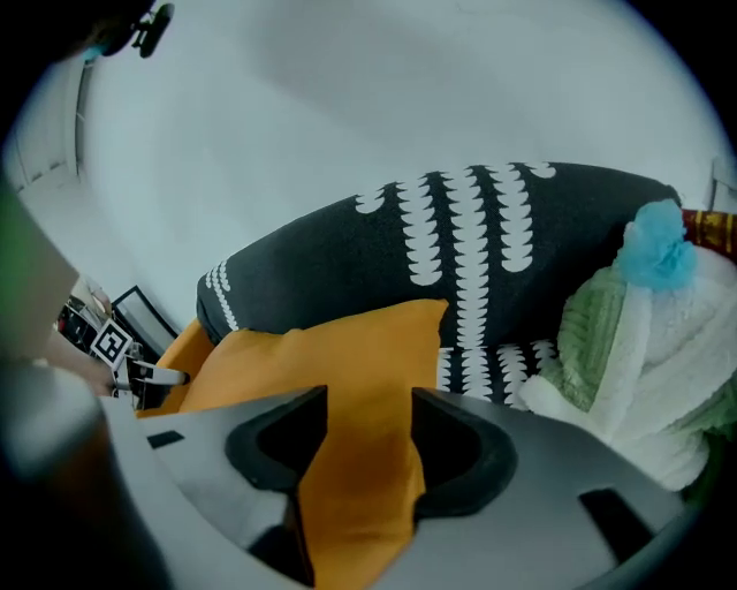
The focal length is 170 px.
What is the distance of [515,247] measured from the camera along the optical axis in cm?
18.8

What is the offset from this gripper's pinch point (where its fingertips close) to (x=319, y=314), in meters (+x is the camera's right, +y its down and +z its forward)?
(-0.092, -0.020, 0.225)

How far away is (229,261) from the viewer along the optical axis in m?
0.39

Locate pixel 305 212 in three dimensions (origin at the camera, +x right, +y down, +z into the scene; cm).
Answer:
(-12.9, -17.0, 31.7)

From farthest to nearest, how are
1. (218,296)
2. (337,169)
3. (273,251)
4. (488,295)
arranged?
(218,296) > (273,251) > (337,169) > (488,295)

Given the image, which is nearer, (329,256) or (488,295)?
(488,295)

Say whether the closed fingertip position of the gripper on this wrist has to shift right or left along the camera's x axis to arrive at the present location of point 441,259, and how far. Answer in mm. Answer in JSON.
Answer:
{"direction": "right", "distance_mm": 106}

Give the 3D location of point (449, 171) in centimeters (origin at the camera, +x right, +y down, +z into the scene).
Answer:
(11.1, -17.6, 20.0)

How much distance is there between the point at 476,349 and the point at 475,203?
0.761ft

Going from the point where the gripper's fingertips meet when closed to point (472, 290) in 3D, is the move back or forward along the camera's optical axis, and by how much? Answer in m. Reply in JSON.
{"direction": "forward", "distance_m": 0.124}

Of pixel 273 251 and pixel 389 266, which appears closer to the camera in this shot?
pixel 389 266

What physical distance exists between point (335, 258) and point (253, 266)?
0.737 feet

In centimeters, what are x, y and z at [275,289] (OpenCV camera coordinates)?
(-20.5, -1.6, 35.1)

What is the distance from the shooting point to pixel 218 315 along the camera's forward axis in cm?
48.7

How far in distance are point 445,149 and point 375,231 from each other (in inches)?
6.80

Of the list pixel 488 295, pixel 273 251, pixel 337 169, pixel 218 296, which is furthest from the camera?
pixel 218 296

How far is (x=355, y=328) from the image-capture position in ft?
0.65

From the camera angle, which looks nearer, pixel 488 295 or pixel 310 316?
pixel 488 295

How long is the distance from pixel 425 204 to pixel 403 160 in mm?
99

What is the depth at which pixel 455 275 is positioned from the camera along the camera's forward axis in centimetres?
23.0

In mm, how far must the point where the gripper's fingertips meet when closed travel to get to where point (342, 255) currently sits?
210

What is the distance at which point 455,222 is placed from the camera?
20.4 cm

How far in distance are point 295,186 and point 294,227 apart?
3.42 inches

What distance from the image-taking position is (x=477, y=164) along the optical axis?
203 millimetres

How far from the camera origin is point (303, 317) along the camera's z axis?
34.9 cm

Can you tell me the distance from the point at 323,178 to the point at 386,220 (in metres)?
0.16

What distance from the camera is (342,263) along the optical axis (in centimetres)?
27.9
